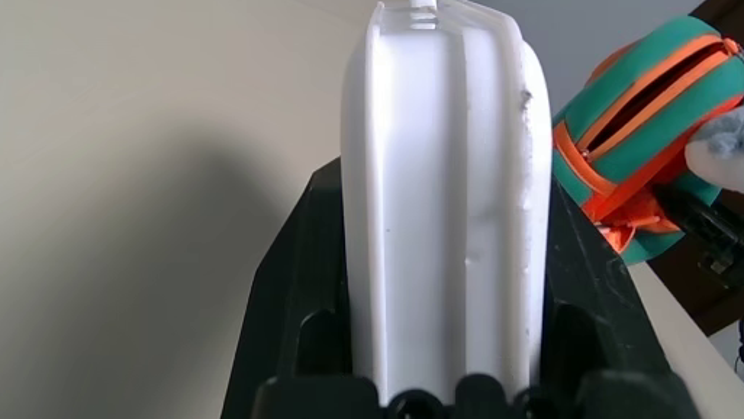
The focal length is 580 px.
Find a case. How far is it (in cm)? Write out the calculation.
Pixel: (444, 161)
Edges: (342, 199), (547, 199)
Apparent size = 547 − 342 = 205 px
Actual size ≈ 2.8 cm
Depth = focal length × actual size / apparent size = 580 × 2.8 / 205 = 7.9 cm
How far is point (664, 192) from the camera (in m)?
0.479
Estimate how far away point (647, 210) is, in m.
0.494
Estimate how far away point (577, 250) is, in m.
0.087
